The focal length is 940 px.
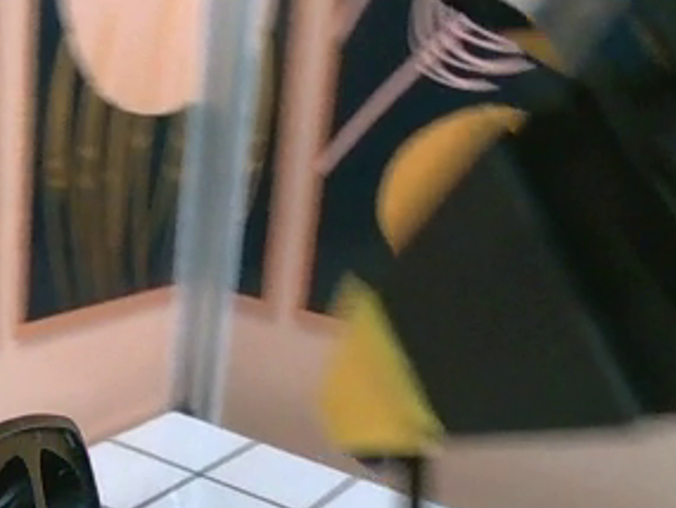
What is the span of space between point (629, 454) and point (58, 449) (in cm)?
74.6

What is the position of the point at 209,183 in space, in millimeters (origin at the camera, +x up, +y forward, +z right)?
(66, 896, -122)

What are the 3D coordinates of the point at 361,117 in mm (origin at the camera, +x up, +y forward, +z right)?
(116, 845, 18)

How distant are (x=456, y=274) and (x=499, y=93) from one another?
2.096ft

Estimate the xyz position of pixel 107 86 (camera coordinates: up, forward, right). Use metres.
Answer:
(0.135, 0.764, -0.187)

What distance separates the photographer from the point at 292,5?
85.9 cm

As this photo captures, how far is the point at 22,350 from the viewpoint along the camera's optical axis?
2.376ft

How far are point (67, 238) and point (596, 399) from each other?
647 millimetres

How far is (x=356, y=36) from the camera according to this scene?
2.750ft

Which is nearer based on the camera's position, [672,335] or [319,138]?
[672,335]

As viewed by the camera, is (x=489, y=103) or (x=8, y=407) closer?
(x=8, y=407)

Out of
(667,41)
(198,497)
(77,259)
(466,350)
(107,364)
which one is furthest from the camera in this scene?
(107,364)

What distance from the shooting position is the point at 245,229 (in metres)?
0.911

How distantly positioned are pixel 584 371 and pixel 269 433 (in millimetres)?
781

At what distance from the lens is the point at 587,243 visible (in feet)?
0.563

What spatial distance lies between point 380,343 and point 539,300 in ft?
0.100

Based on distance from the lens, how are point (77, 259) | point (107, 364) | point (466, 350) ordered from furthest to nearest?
point (107, 364)
point (77, 259)
point (466, 350)

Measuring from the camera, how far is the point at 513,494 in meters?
0.813

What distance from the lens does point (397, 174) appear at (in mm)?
838

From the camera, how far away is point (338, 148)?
2.819 feet

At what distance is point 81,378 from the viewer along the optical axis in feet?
2.622

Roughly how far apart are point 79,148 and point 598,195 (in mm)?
632
